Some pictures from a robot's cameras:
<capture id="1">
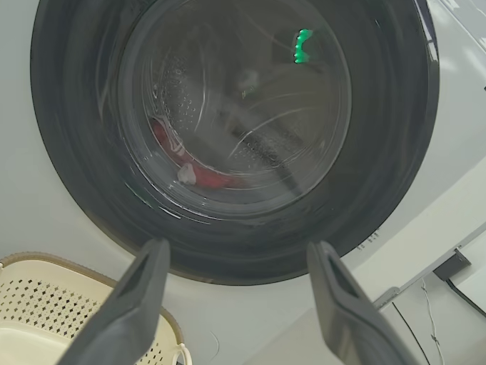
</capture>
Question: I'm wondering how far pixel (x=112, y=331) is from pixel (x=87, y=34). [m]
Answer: Roughly 0.430 m

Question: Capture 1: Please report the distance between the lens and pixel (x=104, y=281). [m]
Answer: Roughly 0.526 m

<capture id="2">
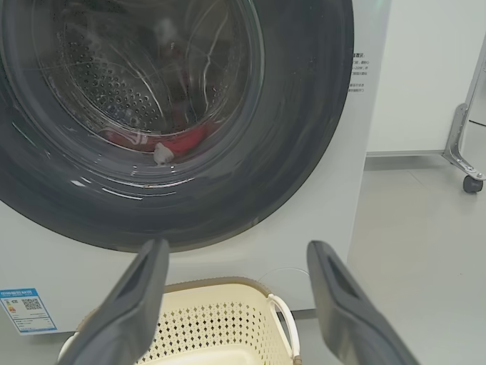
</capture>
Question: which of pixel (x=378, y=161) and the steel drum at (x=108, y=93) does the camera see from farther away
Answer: Pixel (x=378, y=161)

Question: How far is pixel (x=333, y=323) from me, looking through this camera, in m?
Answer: Roughly 0.079 m

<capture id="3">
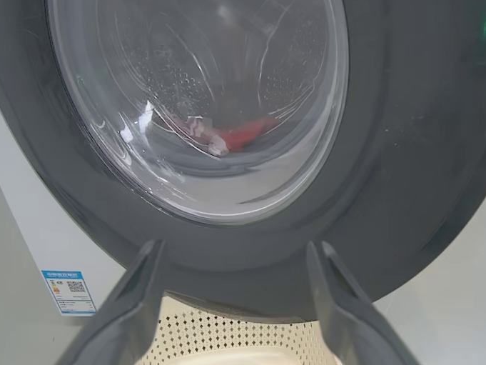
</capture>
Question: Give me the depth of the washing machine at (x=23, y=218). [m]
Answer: Roughly 0.497 m

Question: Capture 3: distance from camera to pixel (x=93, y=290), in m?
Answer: Roughly 0.566 m

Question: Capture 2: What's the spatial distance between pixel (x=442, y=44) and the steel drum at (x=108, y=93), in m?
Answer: Roughly 0.963 m

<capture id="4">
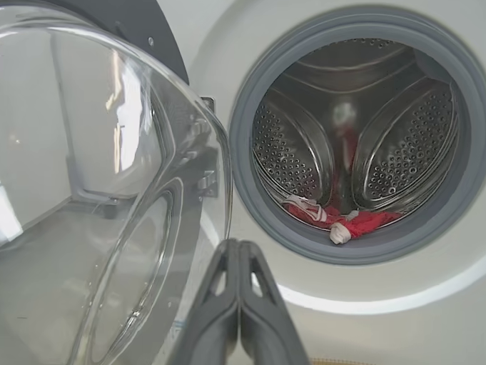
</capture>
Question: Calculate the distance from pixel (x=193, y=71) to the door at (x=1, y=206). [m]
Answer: Roughly 0.321 m

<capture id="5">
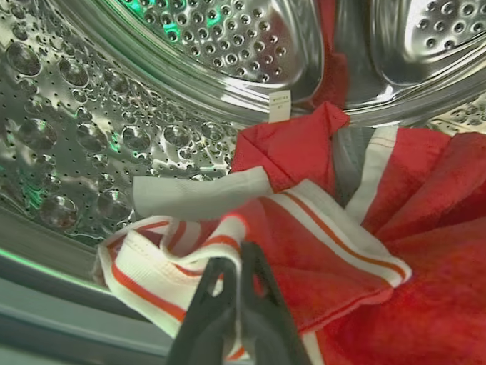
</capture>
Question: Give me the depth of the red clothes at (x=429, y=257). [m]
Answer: Roughly 0.125 m

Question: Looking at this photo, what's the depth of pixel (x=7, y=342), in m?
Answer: Roughly 0.122 m

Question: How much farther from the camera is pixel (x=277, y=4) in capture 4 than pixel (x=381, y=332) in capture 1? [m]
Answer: 0.360 m

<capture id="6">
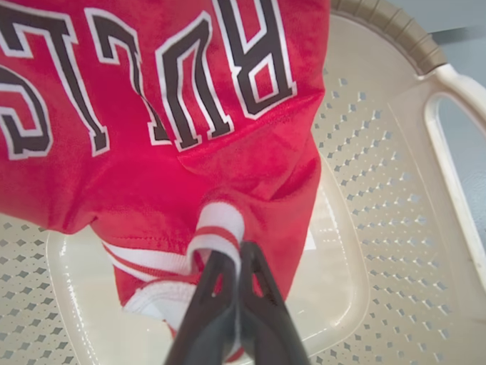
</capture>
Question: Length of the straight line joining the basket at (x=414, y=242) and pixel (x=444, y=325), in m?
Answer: Roughly 0.040 m

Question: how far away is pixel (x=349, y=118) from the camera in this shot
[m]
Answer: Roughly 0.186 m

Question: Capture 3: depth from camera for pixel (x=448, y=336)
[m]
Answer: Roughly 0.602 m

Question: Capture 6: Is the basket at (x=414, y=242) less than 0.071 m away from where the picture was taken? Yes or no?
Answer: No

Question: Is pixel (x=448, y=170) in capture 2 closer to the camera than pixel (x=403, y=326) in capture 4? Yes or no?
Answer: No

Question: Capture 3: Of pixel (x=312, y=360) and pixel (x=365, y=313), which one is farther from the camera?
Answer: Pixel (x=312, y=360)

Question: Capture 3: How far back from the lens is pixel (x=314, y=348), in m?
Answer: Roughly 0.487 m

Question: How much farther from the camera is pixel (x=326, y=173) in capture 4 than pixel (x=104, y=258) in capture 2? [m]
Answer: 0.300 m

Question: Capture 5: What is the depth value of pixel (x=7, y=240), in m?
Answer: Roughly 0.148 m

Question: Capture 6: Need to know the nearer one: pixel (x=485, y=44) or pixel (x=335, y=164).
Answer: Pixel (x=335, y=164)

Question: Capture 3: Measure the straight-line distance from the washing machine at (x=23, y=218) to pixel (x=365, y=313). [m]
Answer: Roughly 0.548 m

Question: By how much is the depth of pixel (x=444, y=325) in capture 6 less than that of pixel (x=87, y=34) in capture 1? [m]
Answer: 0.265 m

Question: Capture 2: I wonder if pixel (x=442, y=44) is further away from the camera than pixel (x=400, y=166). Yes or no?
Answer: No

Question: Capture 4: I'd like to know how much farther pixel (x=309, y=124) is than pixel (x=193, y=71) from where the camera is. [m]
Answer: Roughly 0.337 m

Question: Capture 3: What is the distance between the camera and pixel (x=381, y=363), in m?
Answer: Roughly 0.058 m

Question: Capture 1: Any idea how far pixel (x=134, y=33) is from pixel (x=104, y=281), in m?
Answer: Roughly 0.353 m

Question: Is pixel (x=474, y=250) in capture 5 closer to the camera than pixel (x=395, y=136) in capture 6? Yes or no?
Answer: Yes

